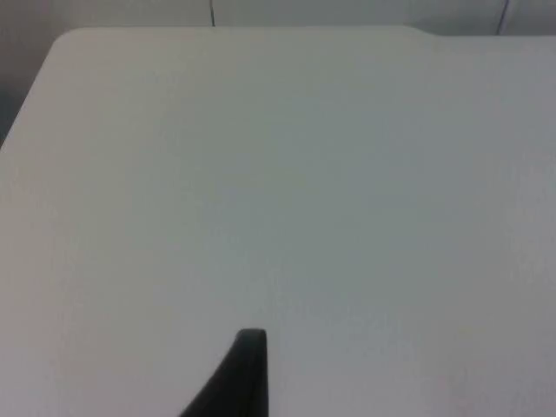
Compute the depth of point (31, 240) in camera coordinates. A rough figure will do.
Approximately 20 in.
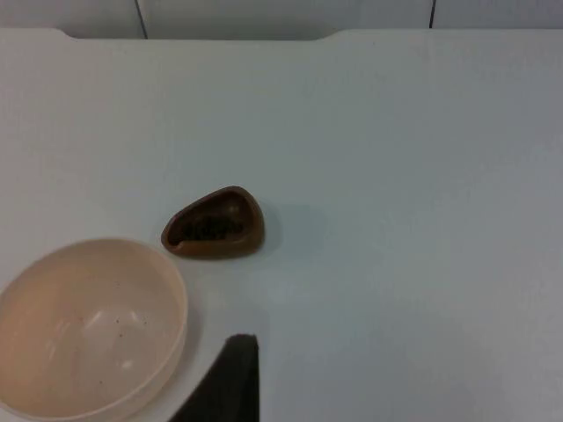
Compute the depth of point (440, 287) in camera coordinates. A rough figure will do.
Approximately 18 in.
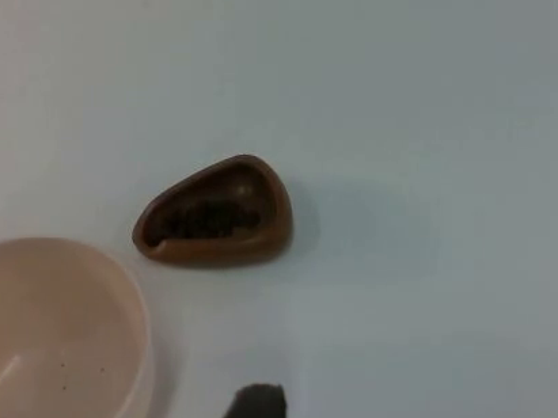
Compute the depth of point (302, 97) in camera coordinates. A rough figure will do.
Approximately 23 in.
